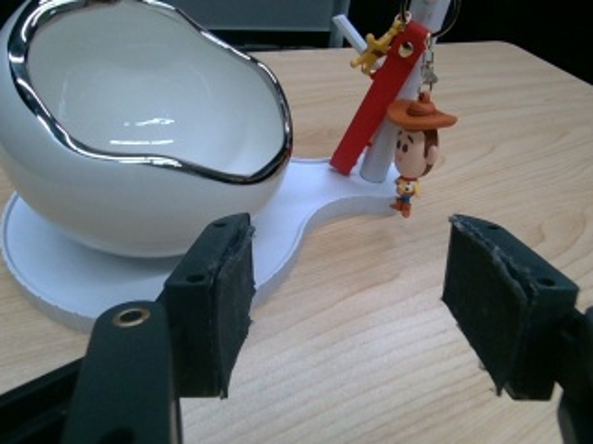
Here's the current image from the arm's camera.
What is the Euclidean distance between the cowboy keychain at (x=416, y=147) and the white bowl at (x=136, y=139)?
A. 162 millimetres B. 76 millimetres C. 36 millimetres D. 346 millimetres
-> A
distance from camera to the white bowl at (x=136, y=139)?
A. 338 millimetres B. 237 millimetres
-> B
Distance of the cowboy keychain at (x=416, y=147) from the lens?
A. 378 millimetres B. 229 millimetres C. 624 millimetres
-> B
I wonder if the spot at pixel (x=503, y=250) is further away from the camera than the spot at pixel (x=123, y=182).
A. Yes B. No
-> B
Determine the distance from the spot at pixel (x=160, y=182) to the spot at pixel (x=123, y=182).
-> 13 millimetres
Which is the far one, the spot at pixel (x=569, y=343) or the spot at pixel (x=160, y=182)?
A. the spot at pixel (x=160, y=182) B. the spot at pixel (x=569, y=343)
-> A
Which is nearer in depth, the spot at pixel (x=169, y=78) or the spot at pixel (x=523, y=367)?
A. the spot at pixel (x=169, y=78) B. the spot at pixel (x=523, y=367)
-> B
Give me the range from the camera to the spot at pixel (x=549, y=254).
A. 152 millimetres B. 274 millimetres
-> B
